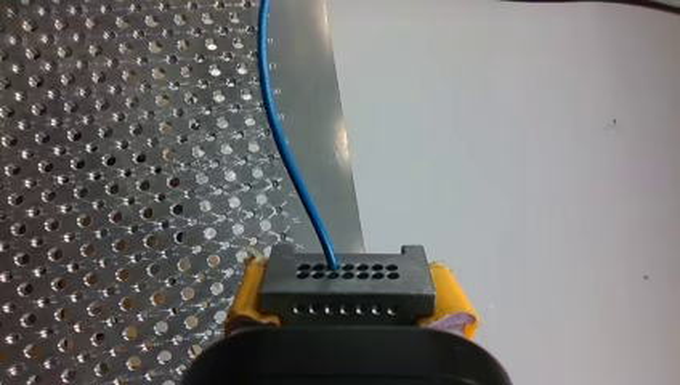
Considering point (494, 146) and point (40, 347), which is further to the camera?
point (494, 146)

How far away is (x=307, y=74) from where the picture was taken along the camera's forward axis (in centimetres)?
37.7

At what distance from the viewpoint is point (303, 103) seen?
37.4 cm

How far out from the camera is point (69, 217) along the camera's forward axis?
0.33 m

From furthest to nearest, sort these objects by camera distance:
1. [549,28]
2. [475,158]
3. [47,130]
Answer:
[549,28] > [475,158] > [47,130]

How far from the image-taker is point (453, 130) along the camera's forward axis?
43.89 inches

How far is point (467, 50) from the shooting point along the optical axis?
3.776 ft

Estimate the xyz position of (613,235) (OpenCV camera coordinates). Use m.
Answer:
(0.658, 0.070, 1.175)

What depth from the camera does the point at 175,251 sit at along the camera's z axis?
341 mm

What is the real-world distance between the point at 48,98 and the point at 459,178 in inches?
35.32

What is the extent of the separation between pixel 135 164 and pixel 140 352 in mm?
129

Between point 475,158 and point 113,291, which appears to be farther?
point 475,158

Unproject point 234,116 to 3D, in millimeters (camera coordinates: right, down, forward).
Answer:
(-80, -67, 360)

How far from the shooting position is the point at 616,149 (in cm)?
121.1

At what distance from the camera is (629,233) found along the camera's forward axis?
1188mm

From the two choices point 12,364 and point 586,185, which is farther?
point 586,185

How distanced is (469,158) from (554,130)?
0.24m

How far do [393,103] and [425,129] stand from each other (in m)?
0.09

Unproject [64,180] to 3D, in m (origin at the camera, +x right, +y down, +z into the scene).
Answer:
(-0.190, -0.017, 0.333)

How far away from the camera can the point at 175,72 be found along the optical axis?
13.94 inches

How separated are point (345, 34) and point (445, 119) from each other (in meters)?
0.30

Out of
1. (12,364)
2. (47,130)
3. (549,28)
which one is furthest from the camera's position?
(549,28)

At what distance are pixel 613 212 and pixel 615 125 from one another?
0.22 m
